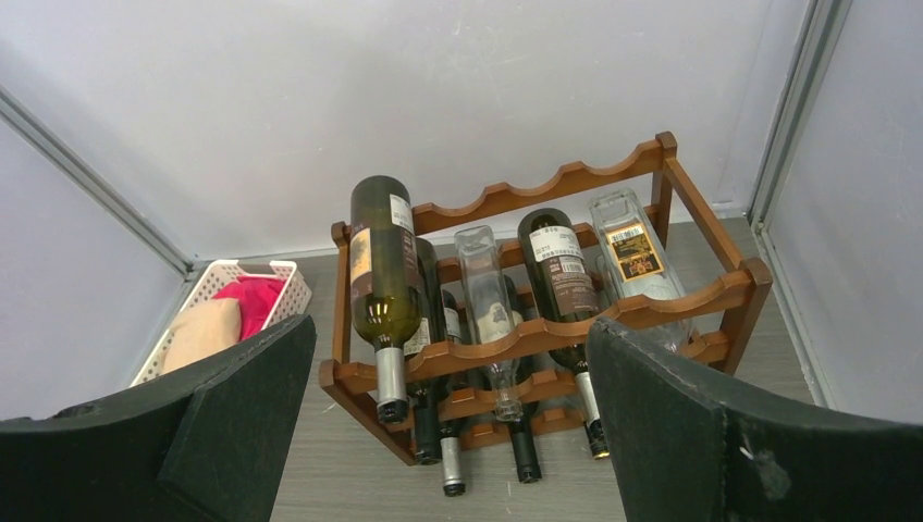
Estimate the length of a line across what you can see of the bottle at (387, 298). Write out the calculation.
Physical size: about 7.2 cm
Edge pixels: (350, 301), (420, 297)
Size in pixels = sqrt((420 - 350)^2 + (301 - 297)^2) = 70 px
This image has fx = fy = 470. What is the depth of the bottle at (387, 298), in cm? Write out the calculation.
Depth = focal length * physical size / size in pixels = 470 * 7.2 / 70 = 48.3 cm
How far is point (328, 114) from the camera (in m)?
0.745
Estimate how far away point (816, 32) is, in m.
0.548
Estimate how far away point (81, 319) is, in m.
0.881
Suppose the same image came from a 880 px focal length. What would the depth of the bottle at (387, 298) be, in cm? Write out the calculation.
Depth = focal length * physical size / size in pixels = 880 * 7.2 / 70 = 90.5 cm
